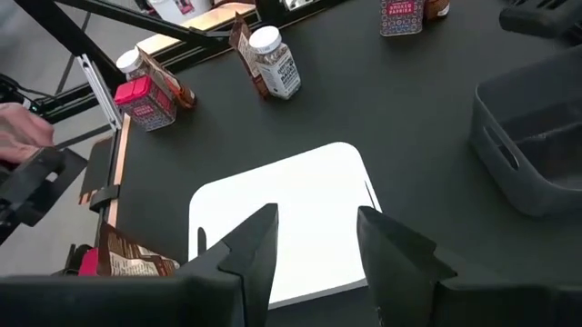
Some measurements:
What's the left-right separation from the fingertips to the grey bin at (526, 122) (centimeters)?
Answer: 27.0 cm right
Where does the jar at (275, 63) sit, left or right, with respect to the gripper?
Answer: left
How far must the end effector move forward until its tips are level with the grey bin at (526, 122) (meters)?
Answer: 0.251 m
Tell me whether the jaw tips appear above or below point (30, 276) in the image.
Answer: above
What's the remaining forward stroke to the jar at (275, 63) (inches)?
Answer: 13.9 in
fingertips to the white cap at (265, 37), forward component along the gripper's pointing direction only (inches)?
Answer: 13.9 in
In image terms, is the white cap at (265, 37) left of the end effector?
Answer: yep
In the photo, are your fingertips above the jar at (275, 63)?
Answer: nope
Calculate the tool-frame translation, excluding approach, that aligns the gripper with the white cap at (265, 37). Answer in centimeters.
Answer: 4.9 cm left and 7.8 cm up
